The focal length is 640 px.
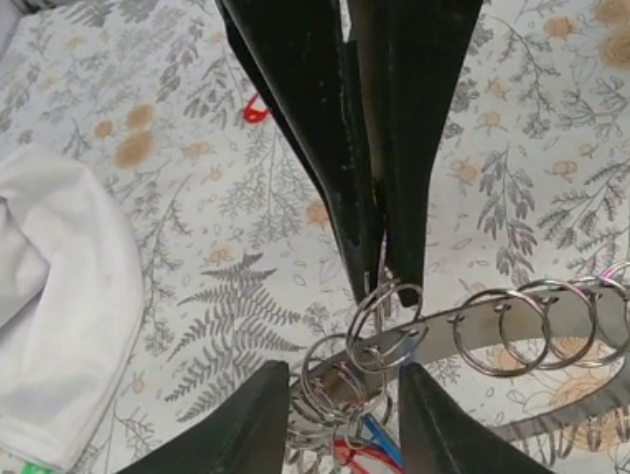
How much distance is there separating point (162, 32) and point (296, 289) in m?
0.364

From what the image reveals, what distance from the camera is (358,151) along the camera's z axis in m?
0.124

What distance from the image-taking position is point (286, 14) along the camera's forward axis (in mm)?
101

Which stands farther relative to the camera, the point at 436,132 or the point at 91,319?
the point at 91,319

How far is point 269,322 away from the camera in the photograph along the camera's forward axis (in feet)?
1.395

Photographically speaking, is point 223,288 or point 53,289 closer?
point 223,288

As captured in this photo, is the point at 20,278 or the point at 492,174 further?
the point at 20,278

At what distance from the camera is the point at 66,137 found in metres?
0.632

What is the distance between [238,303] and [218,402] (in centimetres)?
7.1

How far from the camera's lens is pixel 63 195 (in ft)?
1.697

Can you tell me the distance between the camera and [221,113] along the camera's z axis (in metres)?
0.563

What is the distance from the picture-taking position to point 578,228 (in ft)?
1.237

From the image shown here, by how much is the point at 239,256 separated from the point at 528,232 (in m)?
0.201

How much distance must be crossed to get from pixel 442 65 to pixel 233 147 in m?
0.432

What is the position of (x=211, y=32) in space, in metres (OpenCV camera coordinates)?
(-0.097, -0.193, 0.635)

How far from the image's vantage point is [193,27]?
65.2 cm

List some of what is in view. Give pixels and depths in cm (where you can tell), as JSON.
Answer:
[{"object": "keyring", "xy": [566, 321]}, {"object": "flower-patterned table", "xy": [599, 136], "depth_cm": 40.6}, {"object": "green-headed key", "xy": [33, 473], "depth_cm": 42.8}, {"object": "small red-headed key", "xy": [355, 459], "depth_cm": 35.0}]

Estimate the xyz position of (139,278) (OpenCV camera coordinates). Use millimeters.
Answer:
(-130, 31, 483)
